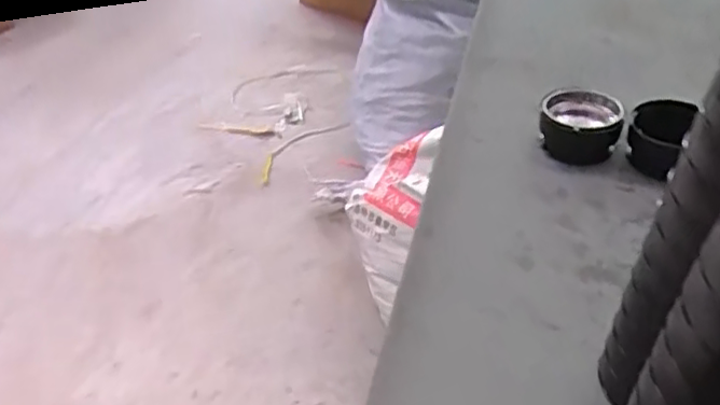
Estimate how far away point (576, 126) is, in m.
0.492
